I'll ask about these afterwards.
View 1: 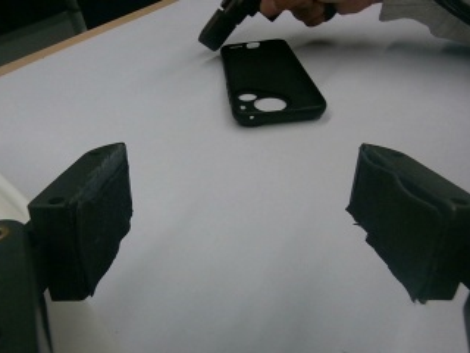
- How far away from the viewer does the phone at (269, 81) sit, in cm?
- 32.0cm.
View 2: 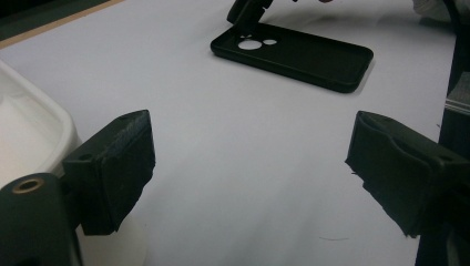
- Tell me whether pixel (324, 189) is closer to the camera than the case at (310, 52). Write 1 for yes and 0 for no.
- 1
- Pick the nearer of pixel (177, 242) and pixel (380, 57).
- Pixel (177, 242).
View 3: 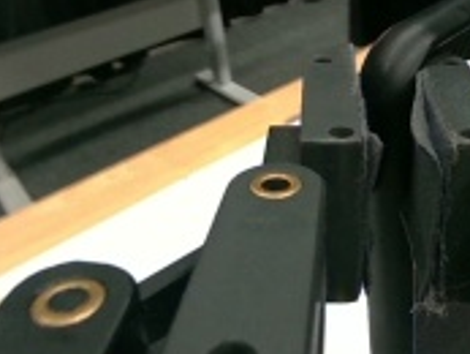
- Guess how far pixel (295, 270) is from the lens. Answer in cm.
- 6.4cm.
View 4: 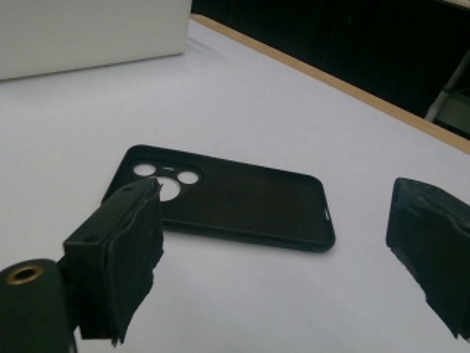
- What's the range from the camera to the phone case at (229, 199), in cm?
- 24.8cm.
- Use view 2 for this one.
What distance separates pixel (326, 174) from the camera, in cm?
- 16.5cm.
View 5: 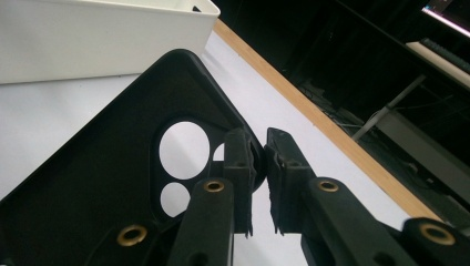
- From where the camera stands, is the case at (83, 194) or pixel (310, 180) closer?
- Pixel (310, 180).
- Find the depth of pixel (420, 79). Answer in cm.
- 127.7cm.
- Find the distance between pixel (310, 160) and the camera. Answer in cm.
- 34.3cm.
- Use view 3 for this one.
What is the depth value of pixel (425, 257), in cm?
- 9.3cm.
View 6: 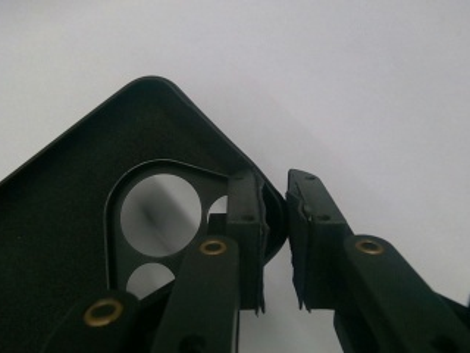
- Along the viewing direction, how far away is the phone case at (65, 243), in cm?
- 9.3cm.
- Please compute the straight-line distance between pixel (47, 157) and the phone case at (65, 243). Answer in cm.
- 2.7cm.
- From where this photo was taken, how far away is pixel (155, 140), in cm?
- 9.9cm.
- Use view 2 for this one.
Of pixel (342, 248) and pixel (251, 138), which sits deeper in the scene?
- Pixel (251, 138).
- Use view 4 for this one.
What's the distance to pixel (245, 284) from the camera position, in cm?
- 19.9cm.
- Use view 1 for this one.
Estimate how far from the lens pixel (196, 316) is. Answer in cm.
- 15.3cm.
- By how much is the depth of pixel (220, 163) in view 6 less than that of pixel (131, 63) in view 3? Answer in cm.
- 220.1cm.
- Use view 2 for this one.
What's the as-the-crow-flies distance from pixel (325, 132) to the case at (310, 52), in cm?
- 12.6cm.
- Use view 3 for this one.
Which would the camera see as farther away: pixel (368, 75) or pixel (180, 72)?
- Pixel (180, 72).
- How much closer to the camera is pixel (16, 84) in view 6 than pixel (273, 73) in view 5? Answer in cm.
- 34.2cm.
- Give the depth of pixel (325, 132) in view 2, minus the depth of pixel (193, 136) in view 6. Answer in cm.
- 9.3cm.
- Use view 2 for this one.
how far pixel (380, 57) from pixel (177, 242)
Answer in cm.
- 27.8cm.
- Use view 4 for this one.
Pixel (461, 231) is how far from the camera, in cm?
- 6.9cm.
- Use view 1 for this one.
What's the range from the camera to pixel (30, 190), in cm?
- 22.4cm.
